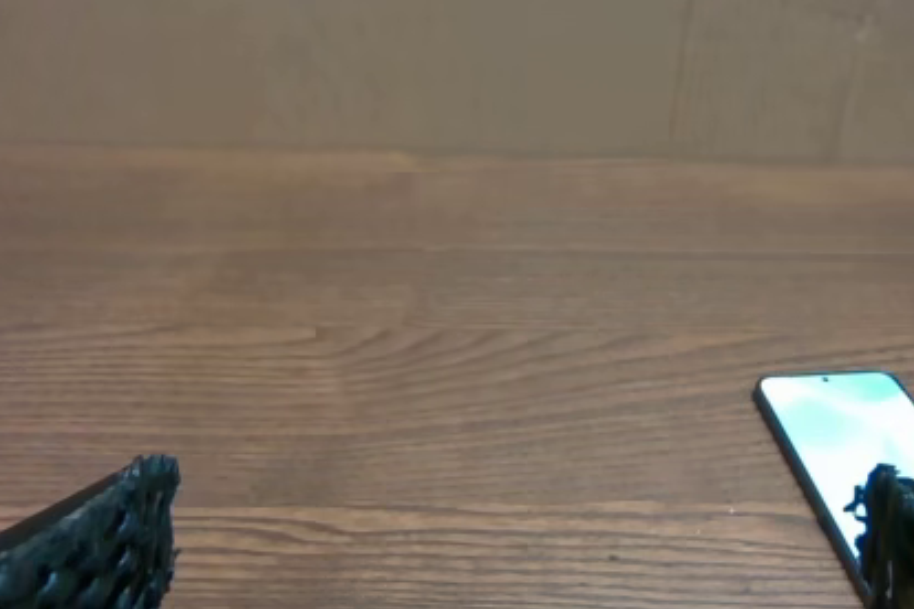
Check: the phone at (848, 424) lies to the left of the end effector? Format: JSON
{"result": false}
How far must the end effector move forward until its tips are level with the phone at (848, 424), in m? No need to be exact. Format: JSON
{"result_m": 0.20}
